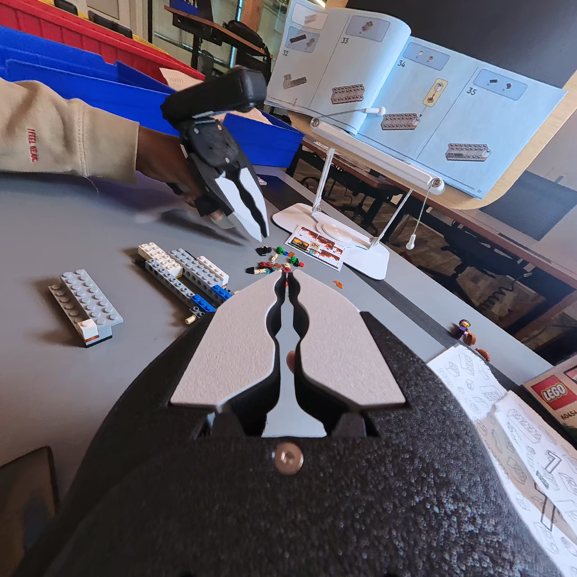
Operator: Is it the case that the spot at pixel (31, 381) lies farther from the camera than the printed paper bag at (515, 437)? Answer yes or no.
Robot: No
Operator: Can you tell me whether the separate grey plate assembly at (84, 306) or the open instruction booklet at (406, 93) is closer to the camera? Reply in plain English.
Robot: The separate grey plate assembly sits closer.
Operator: Out of the spot at pixel (496, 130) and the spot at pixel (229, 99), which is closer in? Reply in plain English.
Robot: The spot at pixel (229, 99), I think.
Operator: Please report the distance between the lens and the spot at pixel (218, 279). No need to be exact. Reply in plain English.
Robot: 244 millimeters from the camera.
Operator: Say the depth of the spot at pixel (540, 253). No need to be exact. Reply in plain English.
Robot: Somewhere near 1270 millimeters.
Operator: Please tell me the depth of the spot at pixel (505, 167) as seen from the camera. No need to be exact. Reply in plain English.
Robot: Approximately 291 millimeters.
Operator: So how far away from us is the spot at pixel (157, 20) in this picture? No need to be exact. Reply in plain English.
Robot: About 4331 millimeters.
Operator: Quick check: how far is the printed paper bag at (515, 437) from the separate grey plate assembly at (84, 306)? No need to be exact. Reply in plain English.
Robot: Looks like 385 millimeters.
